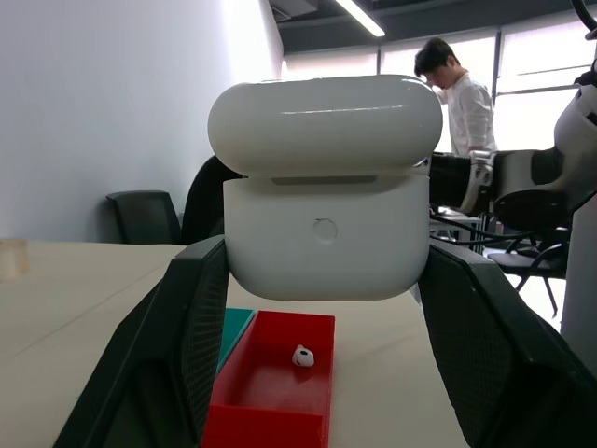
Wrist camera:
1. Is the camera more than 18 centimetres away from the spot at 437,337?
No.
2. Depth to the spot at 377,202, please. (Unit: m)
That's 0.084 metres.
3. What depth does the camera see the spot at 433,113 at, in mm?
Estimated at 74 millimetres.
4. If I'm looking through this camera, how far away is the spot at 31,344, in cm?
Somewhere near 37.8 centimetres.
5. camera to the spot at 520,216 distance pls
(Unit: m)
The camera is 0.349 metres from the spot at 520,216.
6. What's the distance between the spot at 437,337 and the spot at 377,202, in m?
Best guess: 0.035 metres.
